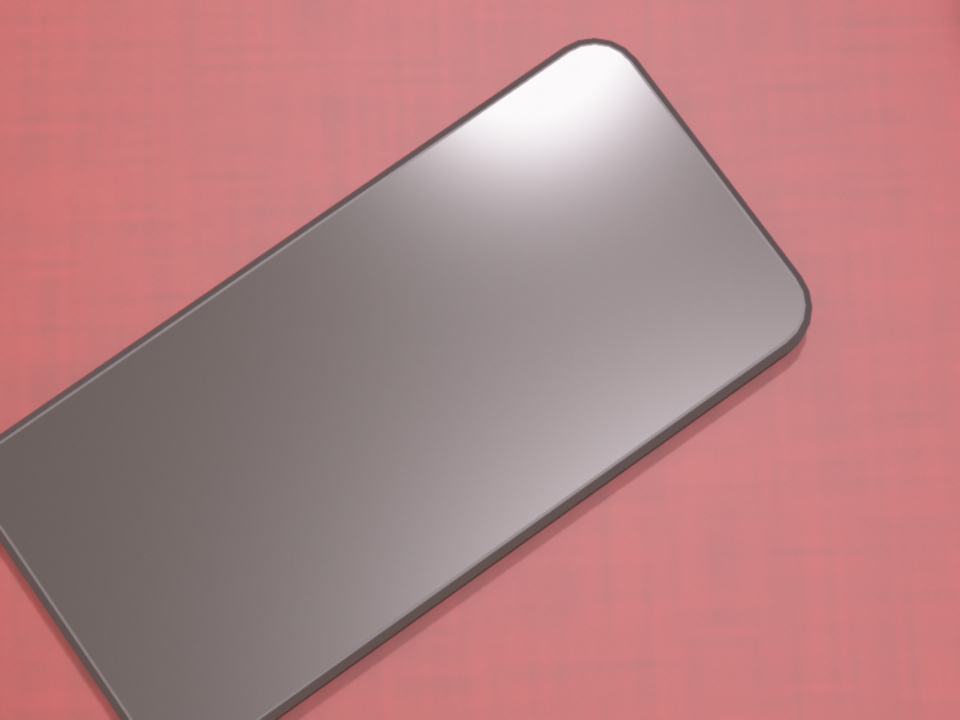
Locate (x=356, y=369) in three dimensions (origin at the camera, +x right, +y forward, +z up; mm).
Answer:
(-23, 398, -2)

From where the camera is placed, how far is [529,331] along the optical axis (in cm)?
39.9

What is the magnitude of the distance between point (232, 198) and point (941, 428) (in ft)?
0.458

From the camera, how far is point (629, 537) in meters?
0.401

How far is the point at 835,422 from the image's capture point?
405mm

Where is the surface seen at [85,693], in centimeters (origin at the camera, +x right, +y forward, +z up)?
(-7.2, 39.5, -6.0)

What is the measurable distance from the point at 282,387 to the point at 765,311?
90 mm

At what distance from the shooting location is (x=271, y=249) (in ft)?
1.322

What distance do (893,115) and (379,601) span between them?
13.5 centimetres

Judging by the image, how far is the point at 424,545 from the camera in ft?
1.286

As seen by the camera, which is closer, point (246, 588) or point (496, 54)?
point (246, 588)

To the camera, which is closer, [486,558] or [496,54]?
[486,558]

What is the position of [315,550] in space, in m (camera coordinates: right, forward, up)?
(-0.030, 0.392, -0.034)

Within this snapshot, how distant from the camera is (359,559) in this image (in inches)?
15.41

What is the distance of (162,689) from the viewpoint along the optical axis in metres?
0.387

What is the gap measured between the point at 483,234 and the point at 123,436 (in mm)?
75

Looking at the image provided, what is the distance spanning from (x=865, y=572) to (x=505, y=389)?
7.4cm

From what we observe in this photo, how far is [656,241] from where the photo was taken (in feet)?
1.320

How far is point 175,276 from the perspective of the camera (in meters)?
0.409

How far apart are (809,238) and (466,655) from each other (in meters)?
0.101
